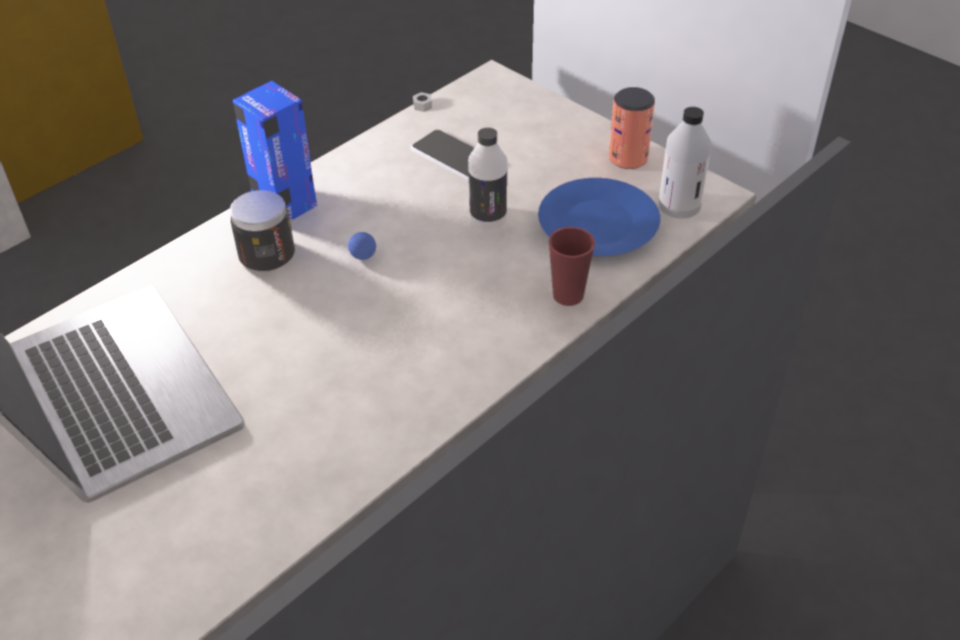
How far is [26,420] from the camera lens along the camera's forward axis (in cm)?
127.9

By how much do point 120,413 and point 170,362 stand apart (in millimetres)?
103

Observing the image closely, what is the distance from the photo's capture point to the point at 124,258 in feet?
10.062

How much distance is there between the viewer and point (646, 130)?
68.97 inches

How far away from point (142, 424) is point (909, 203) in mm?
2518

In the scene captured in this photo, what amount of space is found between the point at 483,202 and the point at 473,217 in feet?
0.139

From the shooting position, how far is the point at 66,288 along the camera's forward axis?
2982 millimetres

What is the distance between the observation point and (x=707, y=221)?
1.706 meters

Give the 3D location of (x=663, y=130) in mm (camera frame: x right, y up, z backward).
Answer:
(340, 351, -2009)

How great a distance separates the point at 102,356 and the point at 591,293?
69.7cm

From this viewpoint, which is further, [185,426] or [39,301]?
[39,301]

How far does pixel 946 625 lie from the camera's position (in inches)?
87.88

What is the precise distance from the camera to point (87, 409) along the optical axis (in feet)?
4.693

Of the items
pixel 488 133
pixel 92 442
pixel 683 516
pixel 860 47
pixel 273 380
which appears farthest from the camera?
pixel 860 47

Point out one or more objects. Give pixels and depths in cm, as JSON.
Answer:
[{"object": "cup", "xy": [570, 263], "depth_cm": 150.5}, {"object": "can", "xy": [631, 127], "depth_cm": 174.0}]

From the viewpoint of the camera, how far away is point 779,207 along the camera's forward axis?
1.504 metres

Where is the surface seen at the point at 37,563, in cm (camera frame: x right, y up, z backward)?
(-52.2, -28.7, -127.8)

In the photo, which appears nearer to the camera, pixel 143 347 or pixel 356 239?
pixel 143 347
